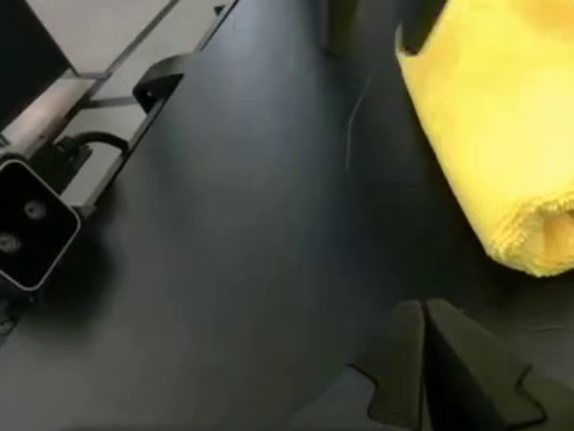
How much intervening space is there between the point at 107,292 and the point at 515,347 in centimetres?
16.3

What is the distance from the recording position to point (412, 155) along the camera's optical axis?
0.726 feet

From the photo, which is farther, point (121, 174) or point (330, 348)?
point (121, 174)

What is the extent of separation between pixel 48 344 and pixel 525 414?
0.204 m

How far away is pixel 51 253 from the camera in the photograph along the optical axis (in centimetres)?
24.2

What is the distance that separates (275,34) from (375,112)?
125mm

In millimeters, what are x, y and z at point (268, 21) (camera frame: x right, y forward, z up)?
(-11, 362, 131)

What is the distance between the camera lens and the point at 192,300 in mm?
208

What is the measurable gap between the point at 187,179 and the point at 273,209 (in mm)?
57

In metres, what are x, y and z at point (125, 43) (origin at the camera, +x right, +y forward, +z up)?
(-0.778, 2.718, 0.840)

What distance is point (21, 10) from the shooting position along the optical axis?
2.502 metres

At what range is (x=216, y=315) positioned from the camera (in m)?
0.198

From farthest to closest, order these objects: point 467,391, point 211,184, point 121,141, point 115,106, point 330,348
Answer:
point 115,106 → point 121,141 → point 211,184 → point 330,348 → point 467,391

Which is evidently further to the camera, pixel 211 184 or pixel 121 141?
pixel 121 141

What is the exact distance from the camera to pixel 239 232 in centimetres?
22.5

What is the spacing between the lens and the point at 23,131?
2390 millimetres

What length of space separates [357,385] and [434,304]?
3.9cm

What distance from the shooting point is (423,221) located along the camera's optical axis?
194 millimetres

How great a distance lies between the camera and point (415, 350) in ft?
0.251

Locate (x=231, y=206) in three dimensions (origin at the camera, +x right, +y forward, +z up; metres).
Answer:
(-0.024, 0.239, 0.004)

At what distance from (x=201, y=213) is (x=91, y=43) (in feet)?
9.580

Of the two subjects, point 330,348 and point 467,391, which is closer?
point 467,391

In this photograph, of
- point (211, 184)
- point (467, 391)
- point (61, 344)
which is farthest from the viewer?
point (211, 184)
